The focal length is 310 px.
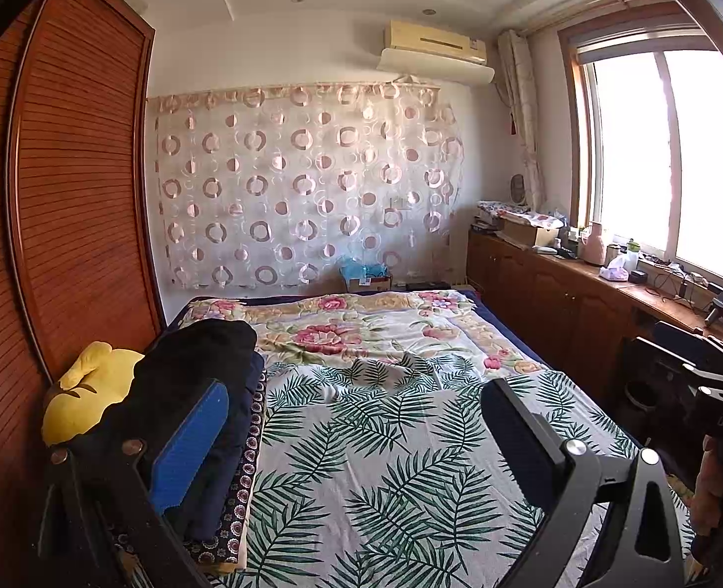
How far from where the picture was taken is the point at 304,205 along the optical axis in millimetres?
1948

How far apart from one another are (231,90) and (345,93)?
0.766 m

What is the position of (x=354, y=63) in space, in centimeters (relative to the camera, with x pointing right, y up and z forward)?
(-4.0, 159.1, 168.5)

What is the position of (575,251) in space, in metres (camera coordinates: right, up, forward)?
(1.290, 0.259, 1.511)

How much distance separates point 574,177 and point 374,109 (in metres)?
1.412

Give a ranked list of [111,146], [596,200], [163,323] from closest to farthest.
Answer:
[111,146] < [163,323] < [596,200]

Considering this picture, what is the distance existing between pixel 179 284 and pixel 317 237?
1052 mm

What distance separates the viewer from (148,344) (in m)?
0.994

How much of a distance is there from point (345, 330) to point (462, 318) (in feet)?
1.779

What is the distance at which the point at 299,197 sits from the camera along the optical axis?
1924 millimetres

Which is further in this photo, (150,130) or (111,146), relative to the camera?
(150,130)

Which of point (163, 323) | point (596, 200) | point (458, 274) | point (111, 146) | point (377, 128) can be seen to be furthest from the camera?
point (458, 274)

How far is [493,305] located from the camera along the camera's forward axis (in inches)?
78.37

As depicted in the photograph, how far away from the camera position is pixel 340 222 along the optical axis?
6.680 feet

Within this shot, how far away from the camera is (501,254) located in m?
1.871

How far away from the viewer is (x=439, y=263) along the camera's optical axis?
2234mm

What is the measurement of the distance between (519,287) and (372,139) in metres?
1.350

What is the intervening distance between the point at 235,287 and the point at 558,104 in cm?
263.5

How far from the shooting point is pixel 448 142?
1978 millimetres

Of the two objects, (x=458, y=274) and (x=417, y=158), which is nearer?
(x=417, y=158)

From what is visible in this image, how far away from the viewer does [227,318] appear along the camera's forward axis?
124.4cm

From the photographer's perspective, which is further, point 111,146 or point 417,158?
point 417,158

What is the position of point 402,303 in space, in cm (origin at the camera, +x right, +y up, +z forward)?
(19.5, -4.6, 146.7)
